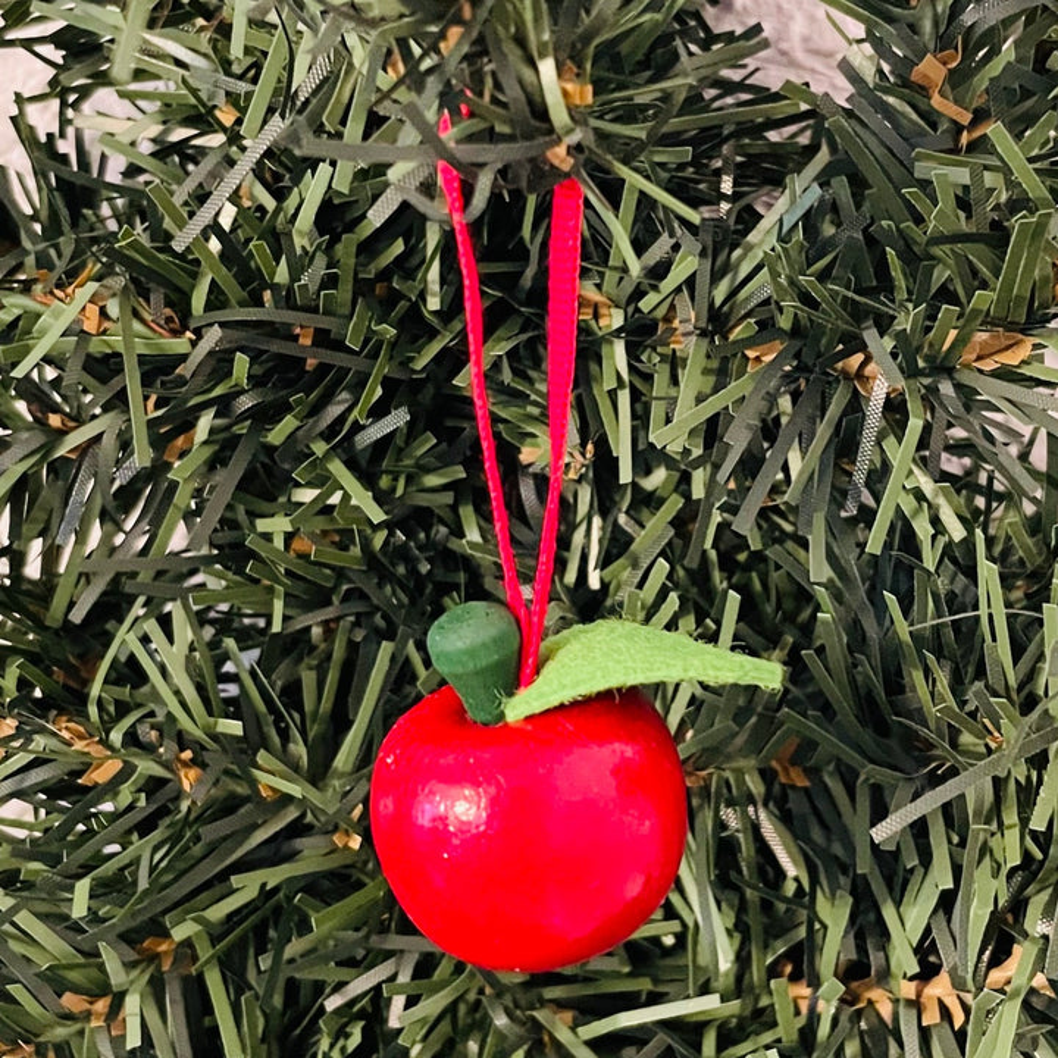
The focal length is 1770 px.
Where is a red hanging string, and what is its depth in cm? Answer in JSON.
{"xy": [557, 391], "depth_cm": 20.0}
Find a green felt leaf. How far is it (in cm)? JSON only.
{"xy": [631, 664], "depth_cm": 19.3}
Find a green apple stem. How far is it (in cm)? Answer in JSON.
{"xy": [478, 656], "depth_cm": 19.6}
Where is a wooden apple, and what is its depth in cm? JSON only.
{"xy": [529, 825], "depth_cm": 19.5}
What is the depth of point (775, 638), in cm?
24.0
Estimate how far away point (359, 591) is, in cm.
24.7
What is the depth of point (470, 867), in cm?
19.7
